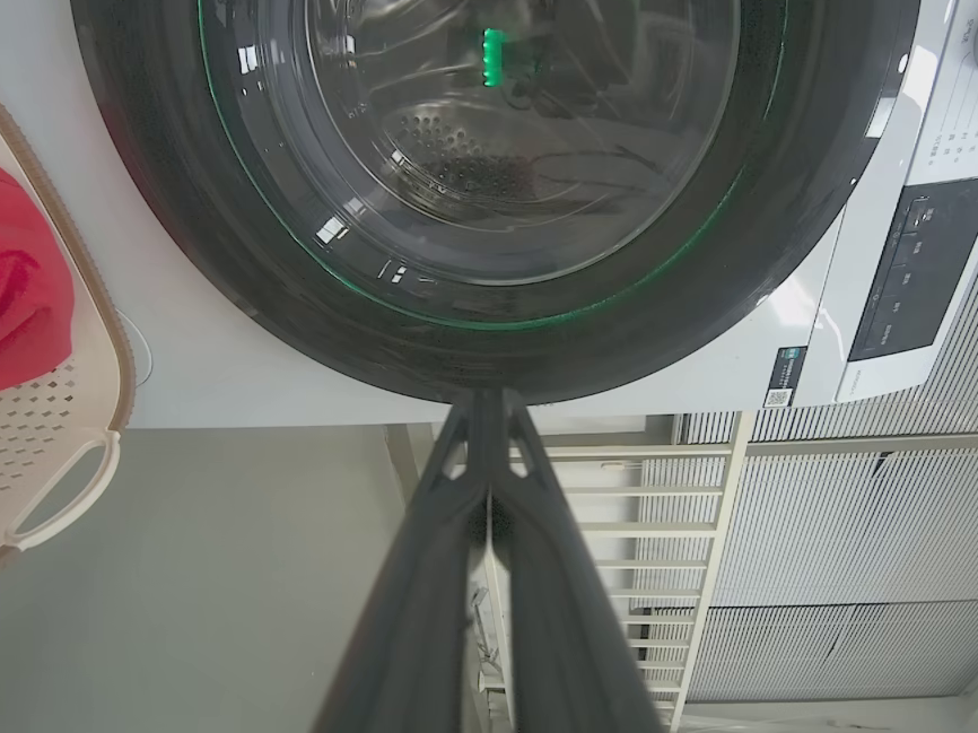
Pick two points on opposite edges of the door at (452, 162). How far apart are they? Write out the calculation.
Real size ≈ 47.9 cm
Edge pixels: (125, 162), (867, 162)
Size in the image = 867 - 125 = 742 px
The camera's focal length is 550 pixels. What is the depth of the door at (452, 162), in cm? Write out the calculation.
Distance from the camera = focal length * real size / size in the image = 550 * 47.9 / 742 = 35.5 cm
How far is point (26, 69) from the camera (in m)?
0.364
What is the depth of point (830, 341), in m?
0.470
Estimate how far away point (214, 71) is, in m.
0.336
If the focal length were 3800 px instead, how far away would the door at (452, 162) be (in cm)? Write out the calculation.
Distance from the camera = focal length * real size / size in the image = 3800 * 47.9 / 742 = 245.3 cm
